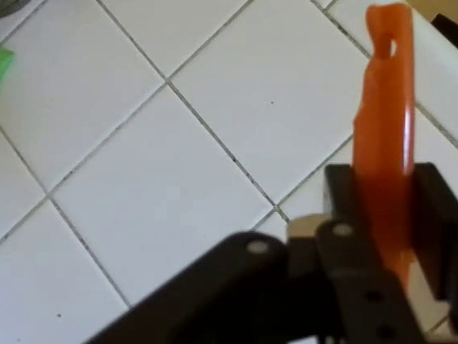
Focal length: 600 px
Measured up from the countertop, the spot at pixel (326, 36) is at 0.000m.
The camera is 0.362m above the countertop.
